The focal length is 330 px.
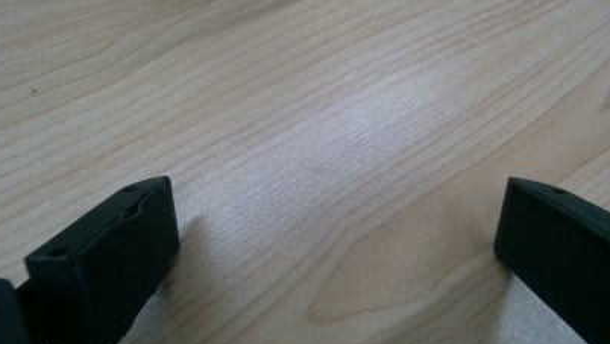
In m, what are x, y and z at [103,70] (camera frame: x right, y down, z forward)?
(-0.078, -0.040, 0.125)

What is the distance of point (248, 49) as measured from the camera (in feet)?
0.430

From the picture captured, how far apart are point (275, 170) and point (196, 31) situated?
74mm

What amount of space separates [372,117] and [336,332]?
71mm

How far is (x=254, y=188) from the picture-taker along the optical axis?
105mm

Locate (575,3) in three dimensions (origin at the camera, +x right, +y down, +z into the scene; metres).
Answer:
(0.120, -0.075, 0.146)

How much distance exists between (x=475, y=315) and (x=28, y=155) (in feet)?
0.485

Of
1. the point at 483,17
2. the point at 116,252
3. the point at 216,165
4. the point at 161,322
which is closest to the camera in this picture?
the point at 116,252

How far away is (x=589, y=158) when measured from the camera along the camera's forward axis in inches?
4.39

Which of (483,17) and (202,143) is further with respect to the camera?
(483,17)

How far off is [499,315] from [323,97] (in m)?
0.087

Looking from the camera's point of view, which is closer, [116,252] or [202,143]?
[116,252]

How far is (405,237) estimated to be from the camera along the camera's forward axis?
0.323 feet

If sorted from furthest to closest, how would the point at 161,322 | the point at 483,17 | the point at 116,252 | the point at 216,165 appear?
the point at 483,17 > the point at 216,165 > the point at 161,322 > the point at 116,252

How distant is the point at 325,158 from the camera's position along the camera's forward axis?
0.360 feet

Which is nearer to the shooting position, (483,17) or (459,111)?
(459,111)

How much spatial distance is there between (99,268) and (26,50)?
0.401 feet

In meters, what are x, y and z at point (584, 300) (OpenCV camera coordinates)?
(0.054, 0.025, 0.064)

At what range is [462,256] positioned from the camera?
0.096m

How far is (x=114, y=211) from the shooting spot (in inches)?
2.66

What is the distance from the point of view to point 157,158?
0.358ft

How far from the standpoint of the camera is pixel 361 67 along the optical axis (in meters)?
0.128

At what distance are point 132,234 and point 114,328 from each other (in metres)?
0.018
